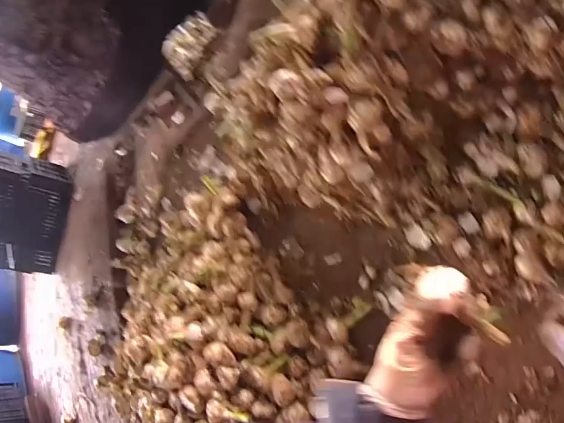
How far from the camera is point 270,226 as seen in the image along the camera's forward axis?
0.92 meters

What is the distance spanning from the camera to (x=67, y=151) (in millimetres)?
1654

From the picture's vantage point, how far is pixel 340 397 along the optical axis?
323 mm

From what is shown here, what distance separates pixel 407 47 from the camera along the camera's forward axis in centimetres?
54.6

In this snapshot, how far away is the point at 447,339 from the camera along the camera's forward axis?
32.2cm

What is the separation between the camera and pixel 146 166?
4.361 feet

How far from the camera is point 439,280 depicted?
1.039ft

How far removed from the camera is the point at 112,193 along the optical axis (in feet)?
4.72
